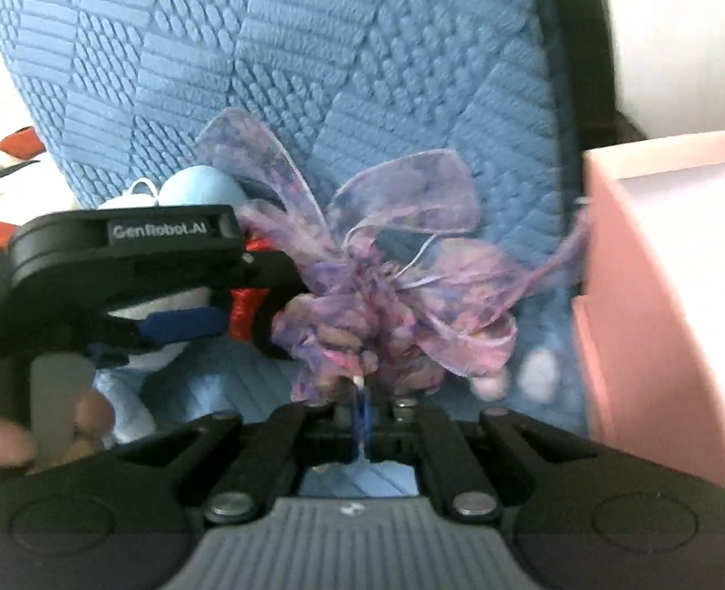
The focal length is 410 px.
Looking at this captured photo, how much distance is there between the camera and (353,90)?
0.20 m

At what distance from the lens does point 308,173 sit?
0.24 m

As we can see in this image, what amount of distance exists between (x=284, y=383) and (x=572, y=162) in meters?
0.20

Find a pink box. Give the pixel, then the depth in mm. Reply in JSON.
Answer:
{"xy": [684, 302], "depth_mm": 83}

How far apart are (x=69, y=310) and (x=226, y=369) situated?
0.16 meters

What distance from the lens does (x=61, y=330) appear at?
0.370 feet

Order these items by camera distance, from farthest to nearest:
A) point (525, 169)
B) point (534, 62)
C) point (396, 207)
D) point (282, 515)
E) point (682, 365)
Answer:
point (396, 207), point (525, 169), point (534, 62), point (682, 365), point (282, 515)

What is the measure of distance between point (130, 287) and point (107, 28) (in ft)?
0.63

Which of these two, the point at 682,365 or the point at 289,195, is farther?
the point at 289,195

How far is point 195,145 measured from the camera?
0.24 meters

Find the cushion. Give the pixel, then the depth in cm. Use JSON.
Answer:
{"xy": [292, 38], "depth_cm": 18.1}

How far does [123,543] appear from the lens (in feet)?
0.14

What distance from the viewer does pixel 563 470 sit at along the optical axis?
62 millimetres

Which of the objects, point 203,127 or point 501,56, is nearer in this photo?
point 501,56

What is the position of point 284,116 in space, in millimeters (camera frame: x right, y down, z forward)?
(-44, -101, 220)

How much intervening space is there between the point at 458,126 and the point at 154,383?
26.4 centimetres

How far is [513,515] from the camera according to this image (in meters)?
0.06

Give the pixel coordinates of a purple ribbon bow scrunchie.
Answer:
[381, 296]

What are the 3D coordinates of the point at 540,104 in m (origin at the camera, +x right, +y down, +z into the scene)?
(0.083, -0.088, 0.167)

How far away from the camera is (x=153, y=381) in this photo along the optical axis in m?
0.28
